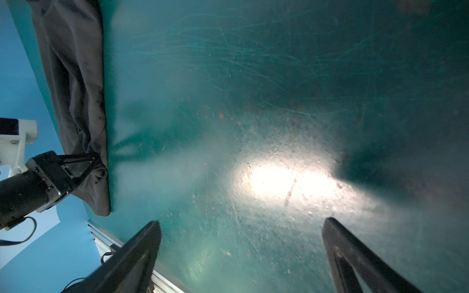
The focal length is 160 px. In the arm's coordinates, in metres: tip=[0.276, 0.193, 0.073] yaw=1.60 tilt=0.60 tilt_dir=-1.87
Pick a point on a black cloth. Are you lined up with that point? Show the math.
Black cloth: pixel (67, 25)
Where the gripper would land if lowered vertically: (270, 183)
Error right in the image ≈ -0.332 m
Error up in the image ≈ 0.163 m
Image right, in the arm's axes = (cos(yaw), sin(yaw)) = (cos(1.60), sin(1.60)) = (-0.029, 1.000)
Image up, in the arm's axes = (-sin(yaw), cos(yaw)) = (-1.000, -0.029)
Move = error right * image right + error up * image up = -0.332 * (-0.029, 1.000) + 0.163 * (-1.000, -0.029) = (-0.153, -0.337) m
Target = tip + move = (0.276, 0.193) + (-0.153, -0.337) = (0.123, -0.144) m
Length of the move = sqrt((-0.153)^2 + (-0.337)^2) = 0.370 m
Lined up (within 0.02 m)? 0.370 >= 0.02, so no
